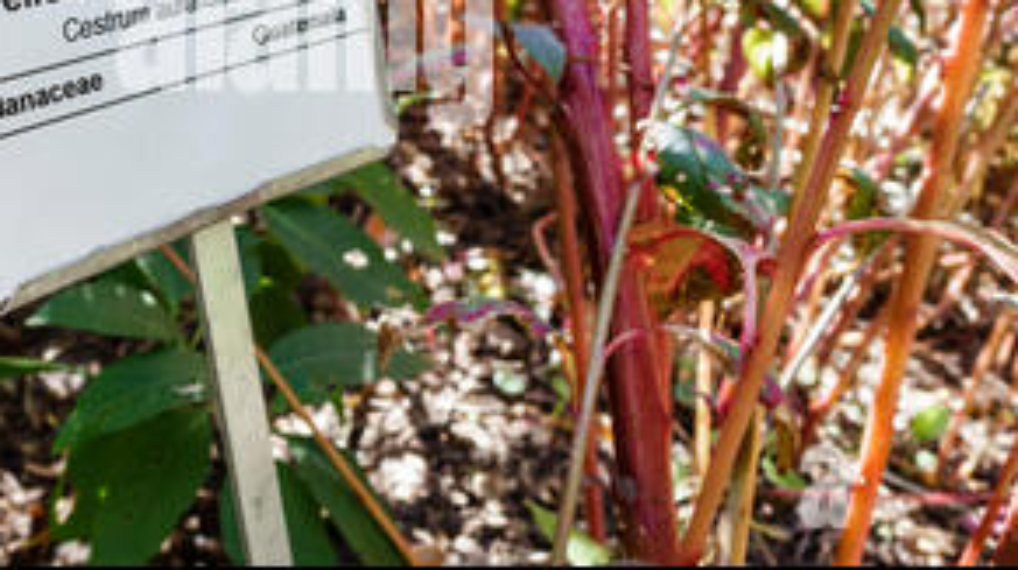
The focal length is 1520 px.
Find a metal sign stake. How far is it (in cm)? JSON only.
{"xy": [239, 396], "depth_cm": 51.5}
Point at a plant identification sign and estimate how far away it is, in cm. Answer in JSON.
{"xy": [141, 75], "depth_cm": 49.9}
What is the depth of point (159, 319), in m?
0.692
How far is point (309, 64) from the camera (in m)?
0.550
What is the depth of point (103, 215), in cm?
48.9
